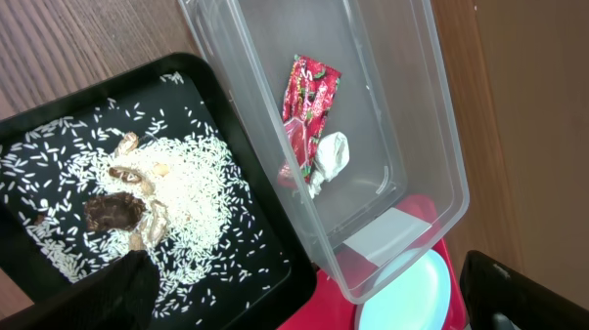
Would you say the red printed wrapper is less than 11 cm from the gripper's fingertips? no
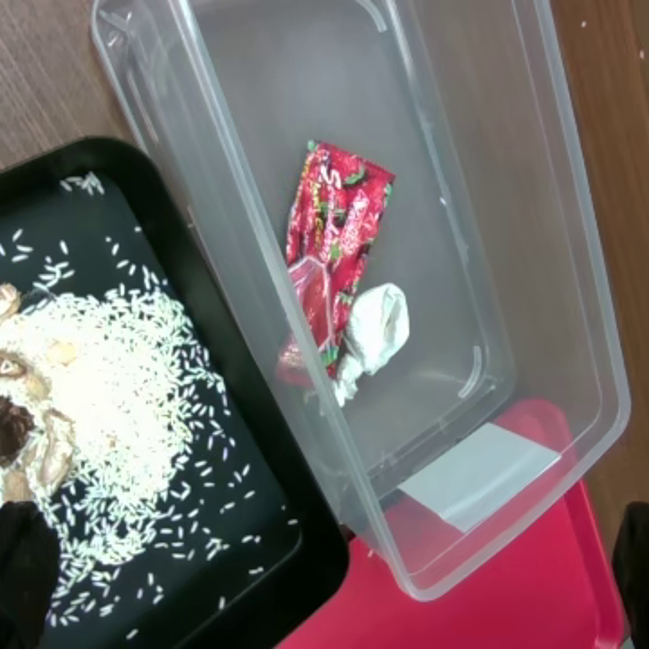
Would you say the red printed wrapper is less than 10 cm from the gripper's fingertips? no
